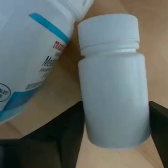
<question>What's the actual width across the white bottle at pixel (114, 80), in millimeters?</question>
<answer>40 millimeters.</answer>
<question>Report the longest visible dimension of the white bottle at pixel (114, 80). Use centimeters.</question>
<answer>7.4 centimeters.</answer>
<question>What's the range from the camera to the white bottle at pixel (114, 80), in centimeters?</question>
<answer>8.1 centimeters.</answer>
